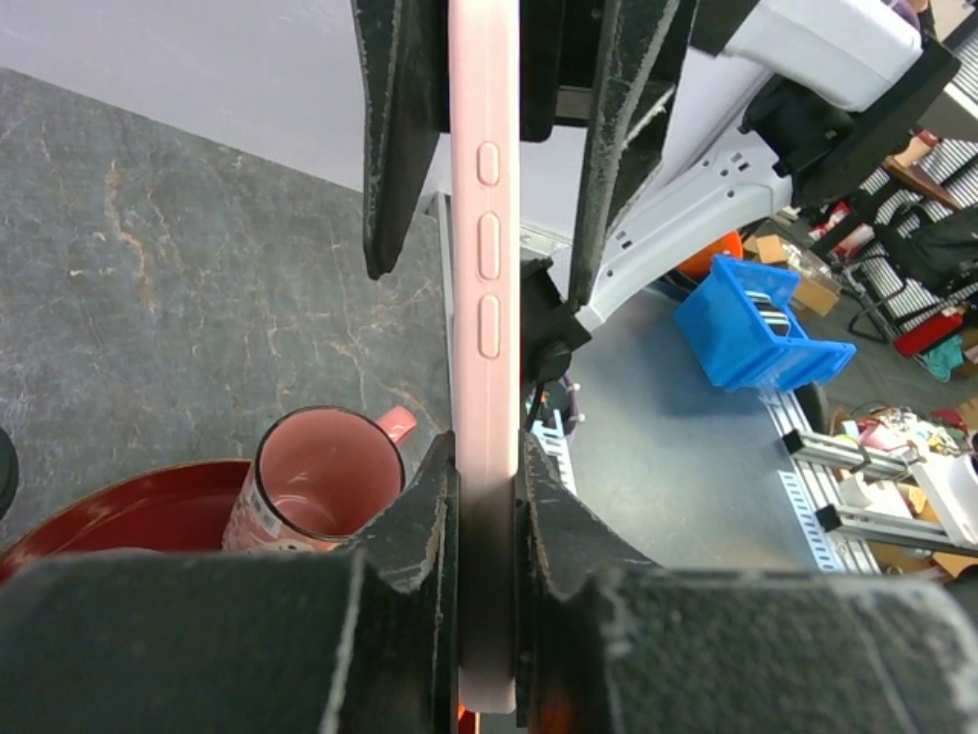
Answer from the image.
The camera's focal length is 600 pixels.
Question: Left or right: which way must the jaws travel to line up with the red tray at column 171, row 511?
Answer: Left

Question: How much farther forward along the tool axis is the phone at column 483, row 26 than the fingertips? Answer in mm.
Answer: ~28mm

Question: Along the gripper's forward direction, how far do the fingertips have left to the red tray? Answer in mm.
Answer: ~98mm

